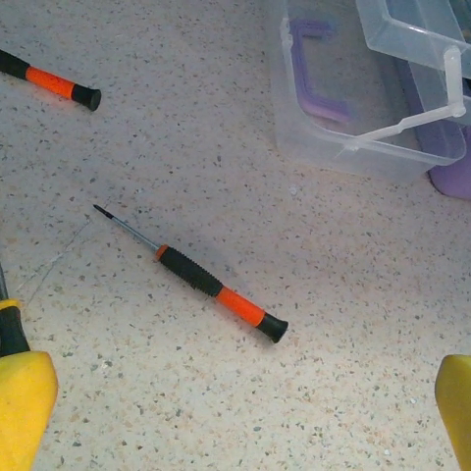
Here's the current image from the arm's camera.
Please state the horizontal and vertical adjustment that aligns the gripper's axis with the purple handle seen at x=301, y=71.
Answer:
The alignment correction needed for the purple handle seen at x=301, y=71 in the end effector's frame is 5.3 cm to the right and 4.7 cm up.
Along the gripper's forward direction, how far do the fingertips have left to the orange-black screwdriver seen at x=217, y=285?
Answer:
13.0 cm more.
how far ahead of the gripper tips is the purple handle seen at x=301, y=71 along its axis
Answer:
About 33.3 cm along the axis.
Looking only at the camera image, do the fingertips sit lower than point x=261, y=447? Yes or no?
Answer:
No.
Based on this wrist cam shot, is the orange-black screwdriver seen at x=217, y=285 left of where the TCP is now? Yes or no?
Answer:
Yes.
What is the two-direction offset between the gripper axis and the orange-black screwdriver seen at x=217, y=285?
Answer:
The gripper should go 1.7 cm to the left and 6.3 cm down.
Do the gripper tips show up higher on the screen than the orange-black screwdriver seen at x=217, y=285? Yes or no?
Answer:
No.
